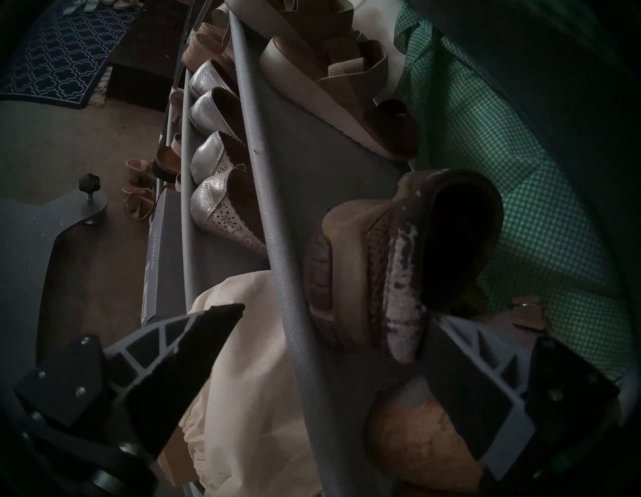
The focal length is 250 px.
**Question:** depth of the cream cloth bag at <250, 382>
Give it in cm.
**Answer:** 16.0cm.

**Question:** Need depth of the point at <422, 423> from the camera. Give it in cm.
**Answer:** 9.0cm.

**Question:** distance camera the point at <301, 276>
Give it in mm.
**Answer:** 120mm.

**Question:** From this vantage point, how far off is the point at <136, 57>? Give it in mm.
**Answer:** 790mm.

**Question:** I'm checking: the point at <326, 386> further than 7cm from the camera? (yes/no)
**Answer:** Yes.

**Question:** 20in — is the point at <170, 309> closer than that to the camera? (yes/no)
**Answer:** Yes.

